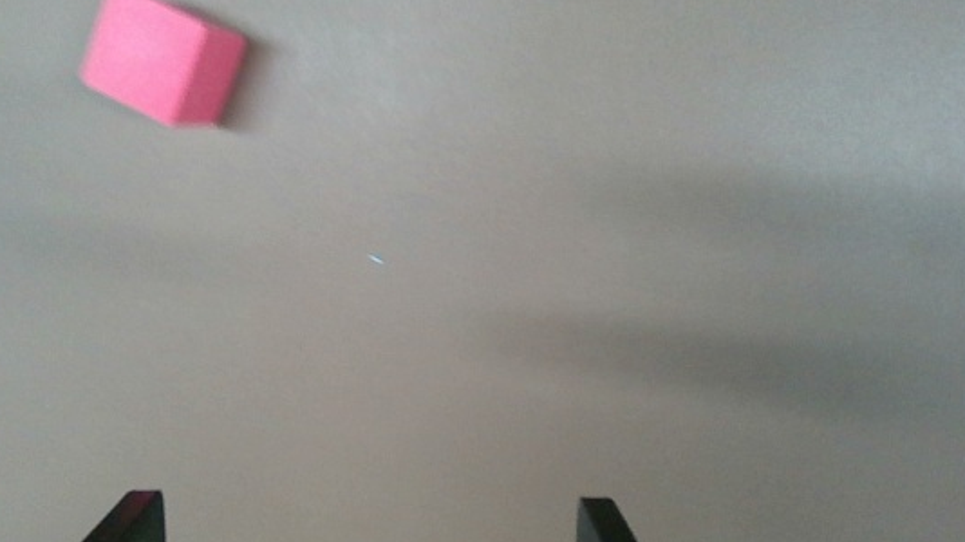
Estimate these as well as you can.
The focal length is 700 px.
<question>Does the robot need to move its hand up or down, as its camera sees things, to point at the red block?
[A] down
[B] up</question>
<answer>[B]</answer>
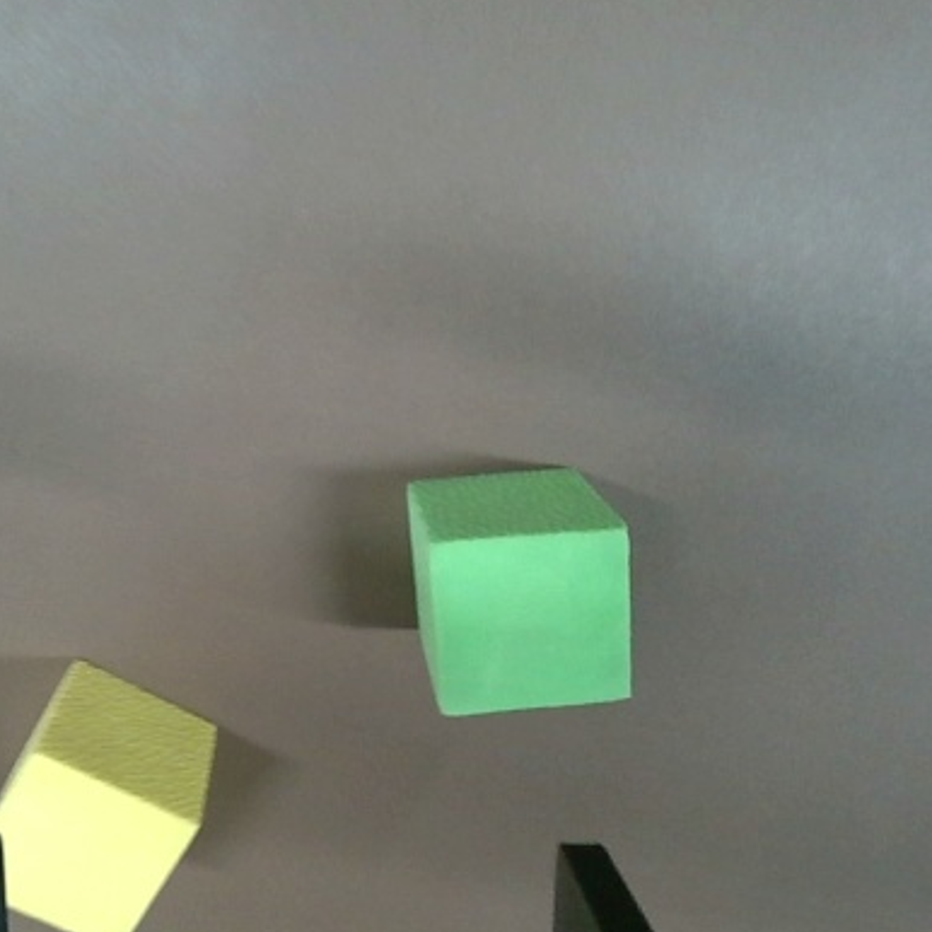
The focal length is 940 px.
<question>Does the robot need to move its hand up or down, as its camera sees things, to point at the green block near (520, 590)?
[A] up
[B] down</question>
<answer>[A]</answer>
